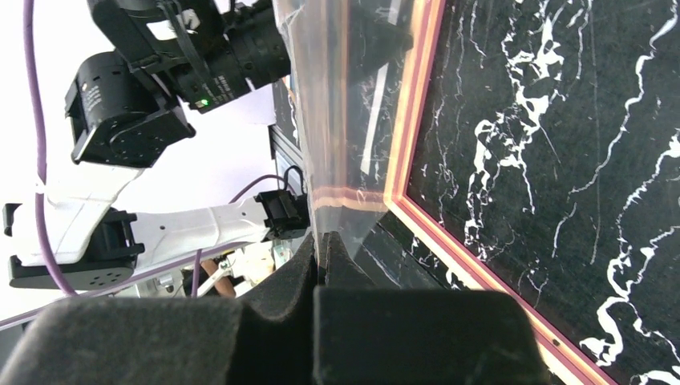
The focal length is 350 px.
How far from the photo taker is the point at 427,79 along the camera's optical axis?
34.8 centimetres

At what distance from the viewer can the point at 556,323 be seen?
30.1cm

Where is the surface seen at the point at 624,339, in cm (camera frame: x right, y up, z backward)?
(20.9, -10.6, -25.4)

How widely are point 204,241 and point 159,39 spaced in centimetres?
33.8

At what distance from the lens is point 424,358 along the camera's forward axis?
0.099 feet

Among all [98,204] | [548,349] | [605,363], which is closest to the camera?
[605,363]

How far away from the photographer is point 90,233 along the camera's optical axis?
36.0 cm

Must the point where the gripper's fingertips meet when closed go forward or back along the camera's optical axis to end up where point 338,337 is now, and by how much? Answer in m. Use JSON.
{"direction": "back", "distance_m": 0.118}

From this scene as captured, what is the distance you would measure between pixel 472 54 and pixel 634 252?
0.193 m

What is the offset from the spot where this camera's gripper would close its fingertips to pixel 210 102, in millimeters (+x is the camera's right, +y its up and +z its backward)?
(-97, 93, -130)

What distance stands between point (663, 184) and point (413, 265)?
0.304 m

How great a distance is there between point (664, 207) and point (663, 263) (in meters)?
0.038

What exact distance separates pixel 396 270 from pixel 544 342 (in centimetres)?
23.9

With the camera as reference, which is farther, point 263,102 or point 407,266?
point 263,102

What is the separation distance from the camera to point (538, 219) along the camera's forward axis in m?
0.288

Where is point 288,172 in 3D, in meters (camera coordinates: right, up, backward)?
(-0.126, 0.056, -0.838)

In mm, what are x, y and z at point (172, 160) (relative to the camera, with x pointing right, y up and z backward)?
(-380, 81, -781)

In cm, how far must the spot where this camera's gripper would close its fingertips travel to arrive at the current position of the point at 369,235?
42.8

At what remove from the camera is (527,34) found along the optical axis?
0.254 m

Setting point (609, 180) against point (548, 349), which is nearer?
point (609, 180)

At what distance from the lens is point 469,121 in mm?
324

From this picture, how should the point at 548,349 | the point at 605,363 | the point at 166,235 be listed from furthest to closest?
the point at 166,235 → the point at 548,349 → the point at 605,363

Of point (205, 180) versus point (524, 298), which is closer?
point (524, 298)

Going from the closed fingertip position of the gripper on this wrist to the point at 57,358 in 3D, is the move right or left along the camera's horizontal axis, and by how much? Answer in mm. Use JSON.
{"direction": "left", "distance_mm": 17}

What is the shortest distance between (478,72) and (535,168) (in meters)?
0.096

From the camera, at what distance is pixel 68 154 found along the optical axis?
0.280 metres

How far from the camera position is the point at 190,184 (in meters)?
0.833
